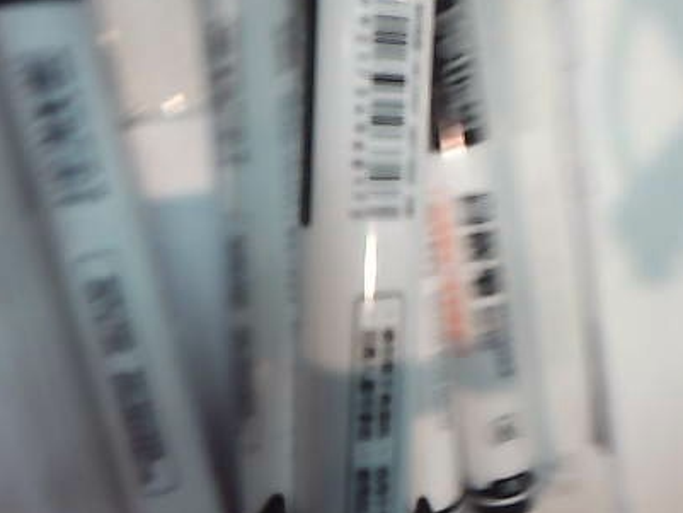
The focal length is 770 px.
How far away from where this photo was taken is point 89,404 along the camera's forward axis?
0.478 feet

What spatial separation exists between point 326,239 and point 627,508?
0.141 meters

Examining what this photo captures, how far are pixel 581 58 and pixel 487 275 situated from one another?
0.052 metres

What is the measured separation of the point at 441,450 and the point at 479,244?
0.137 feet

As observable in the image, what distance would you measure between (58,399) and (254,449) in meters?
0.036

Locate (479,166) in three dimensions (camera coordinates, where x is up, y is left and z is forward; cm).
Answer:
(1.6, -2.5, 13.7)

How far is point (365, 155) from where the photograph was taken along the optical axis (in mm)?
81

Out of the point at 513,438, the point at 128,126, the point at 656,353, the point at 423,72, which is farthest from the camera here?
the point at 656,353

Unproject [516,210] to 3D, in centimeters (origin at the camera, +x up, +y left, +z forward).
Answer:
(0.9, -3.5, 15.0)

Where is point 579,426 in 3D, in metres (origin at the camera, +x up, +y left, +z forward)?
(-0.040, -0.055, 0.177)

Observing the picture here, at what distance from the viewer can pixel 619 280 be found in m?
0.171

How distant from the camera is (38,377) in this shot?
145mm

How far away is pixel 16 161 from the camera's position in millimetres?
134

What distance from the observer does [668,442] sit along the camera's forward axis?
185 millimetres

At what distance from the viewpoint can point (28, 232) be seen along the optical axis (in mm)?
138

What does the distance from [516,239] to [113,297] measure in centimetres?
7.4

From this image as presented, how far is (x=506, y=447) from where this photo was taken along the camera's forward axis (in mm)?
153

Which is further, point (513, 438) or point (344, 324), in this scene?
point (513, 438)

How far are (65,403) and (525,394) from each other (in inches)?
3.40

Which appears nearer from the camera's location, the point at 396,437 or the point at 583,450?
the point at 396,437

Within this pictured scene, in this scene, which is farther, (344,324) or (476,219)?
(476,219)

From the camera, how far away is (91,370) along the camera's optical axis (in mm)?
133

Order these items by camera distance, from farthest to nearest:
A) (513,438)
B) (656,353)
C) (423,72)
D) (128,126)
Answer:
(656,353), (513,438), (128,126), (423,72)
